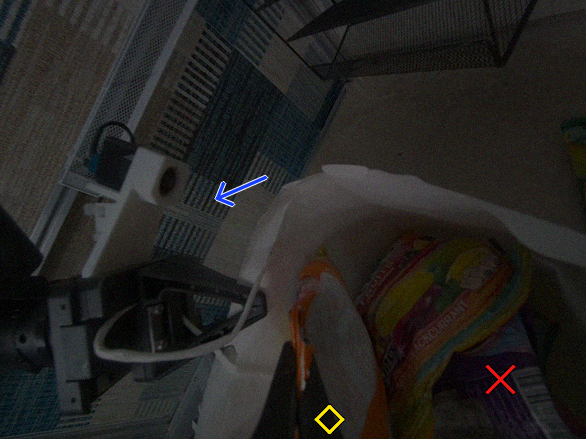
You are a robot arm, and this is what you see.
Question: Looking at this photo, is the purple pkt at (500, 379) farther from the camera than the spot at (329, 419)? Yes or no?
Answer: Yes

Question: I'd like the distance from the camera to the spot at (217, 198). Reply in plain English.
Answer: 58.2 cm, roughly.

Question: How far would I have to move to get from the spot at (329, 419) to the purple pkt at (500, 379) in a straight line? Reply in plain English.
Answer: Looks like 14.1 cm.

